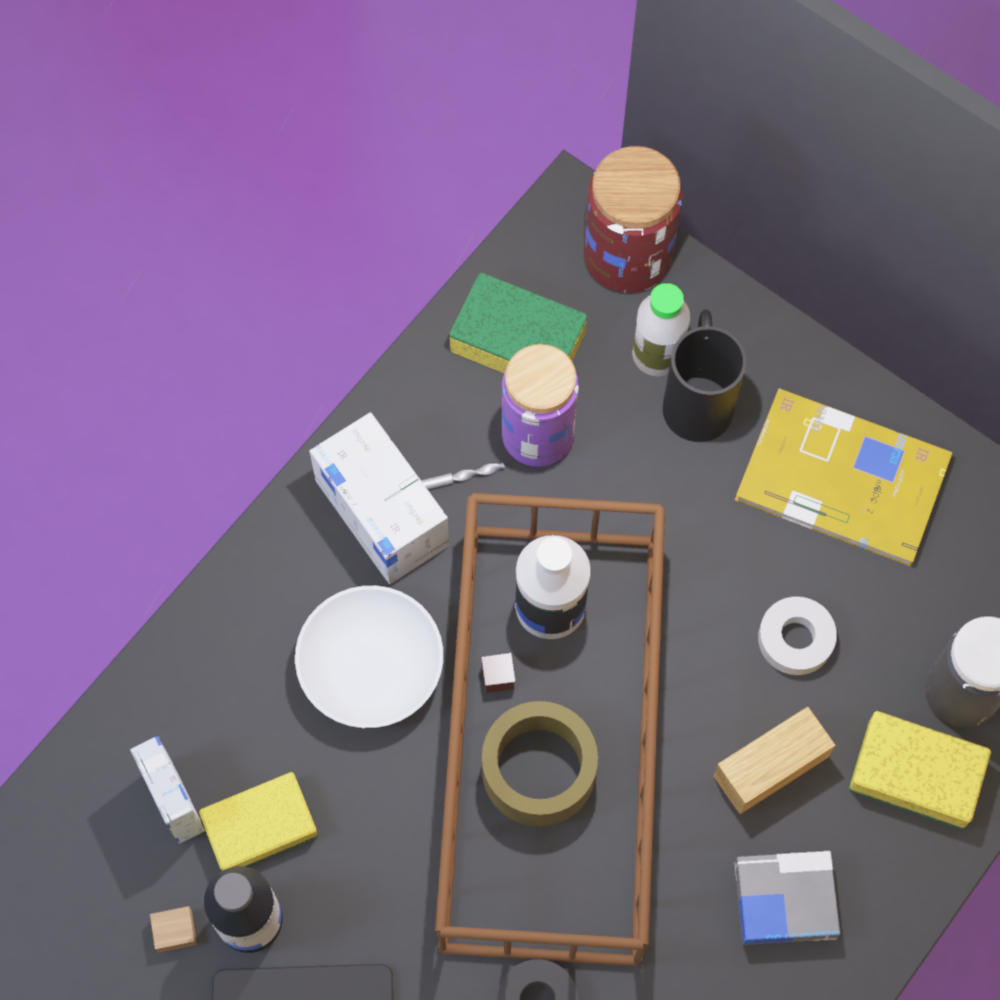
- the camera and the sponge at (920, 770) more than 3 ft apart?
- yes
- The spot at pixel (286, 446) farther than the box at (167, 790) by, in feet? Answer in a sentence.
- It's 2.8 ft farther away.
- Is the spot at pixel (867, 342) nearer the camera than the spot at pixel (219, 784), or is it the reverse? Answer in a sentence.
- The spot at pixel (219, 784) is nearer the lens.
